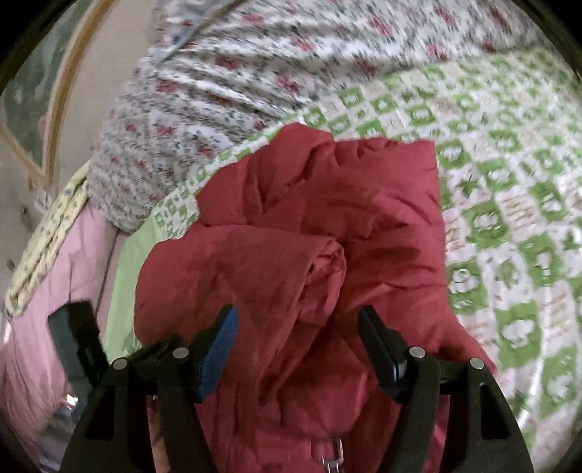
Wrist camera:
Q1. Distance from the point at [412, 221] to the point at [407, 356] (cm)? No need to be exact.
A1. 9 cm

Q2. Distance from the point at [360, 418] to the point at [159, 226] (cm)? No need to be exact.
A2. 69 cm

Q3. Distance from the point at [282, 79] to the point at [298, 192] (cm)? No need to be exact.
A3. 29 cm

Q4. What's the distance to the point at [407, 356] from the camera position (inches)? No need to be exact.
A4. 3 in

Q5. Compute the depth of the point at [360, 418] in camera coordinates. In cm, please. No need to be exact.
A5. 11 cm

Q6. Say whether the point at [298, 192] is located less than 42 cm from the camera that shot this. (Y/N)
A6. Y

